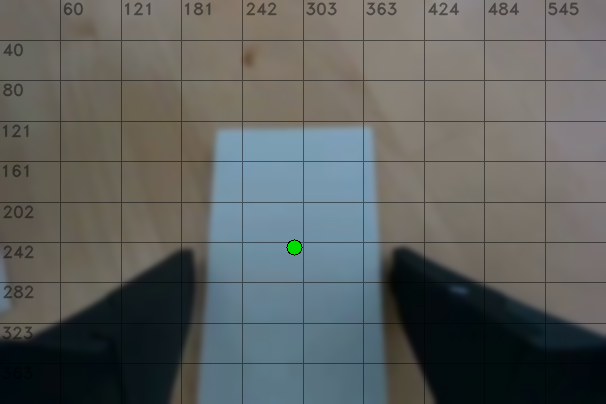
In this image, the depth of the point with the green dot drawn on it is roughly 4 in.
